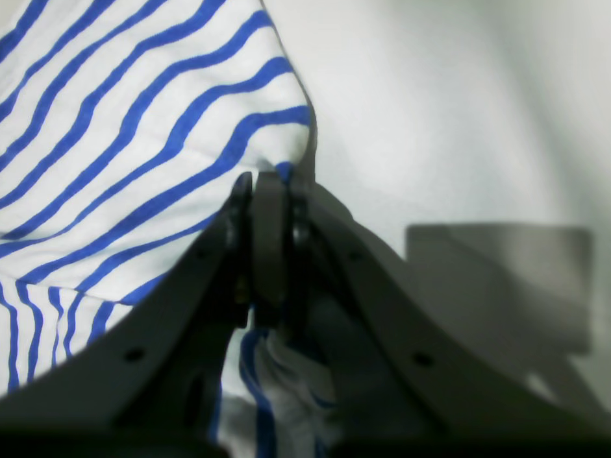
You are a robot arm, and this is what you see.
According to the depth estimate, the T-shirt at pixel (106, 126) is 5.9 inches from the camera.
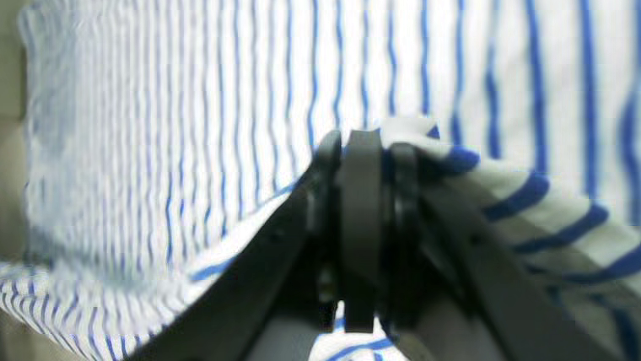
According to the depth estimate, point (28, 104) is 24.9 inches from the camera.
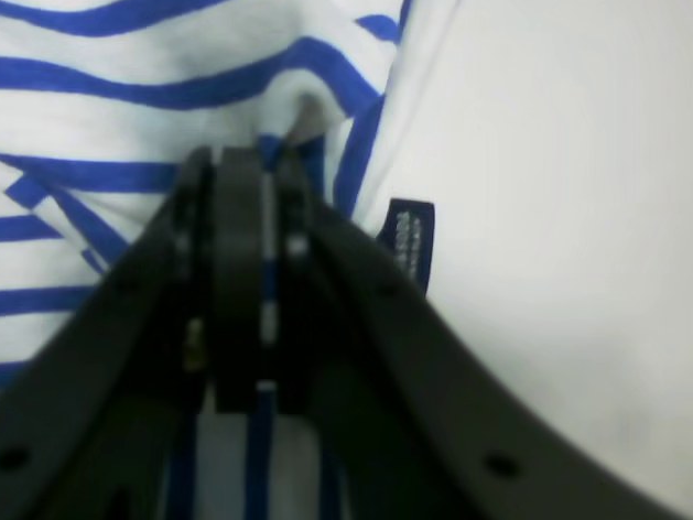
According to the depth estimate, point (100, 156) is 5.5 inches from the camera.
